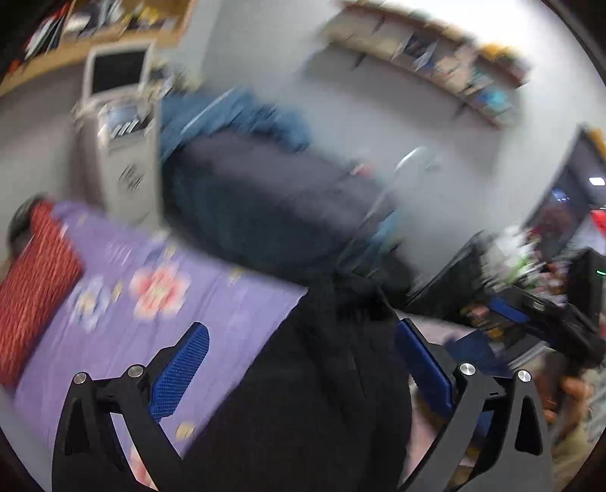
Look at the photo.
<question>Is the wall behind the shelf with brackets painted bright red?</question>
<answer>No, that wall is a pale grey or white colour.</answer>
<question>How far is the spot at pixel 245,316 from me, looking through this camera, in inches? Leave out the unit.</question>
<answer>21.7</answer>
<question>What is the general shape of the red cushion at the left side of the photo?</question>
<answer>The red cushion is roughly rectangular.</answer>
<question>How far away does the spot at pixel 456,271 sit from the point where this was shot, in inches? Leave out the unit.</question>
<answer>44.1</answer>
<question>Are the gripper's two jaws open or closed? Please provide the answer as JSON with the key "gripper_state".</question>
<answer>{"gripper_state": "open"}</answer>
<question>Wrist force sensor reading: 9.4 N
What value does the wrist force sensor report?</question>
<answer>The wrist force sensor reports 9.4 N.</answer>
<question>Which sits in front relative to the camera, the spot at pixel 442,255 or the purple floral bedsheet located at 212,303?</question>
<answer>purple floral bedsheet located at 212,303</answer>
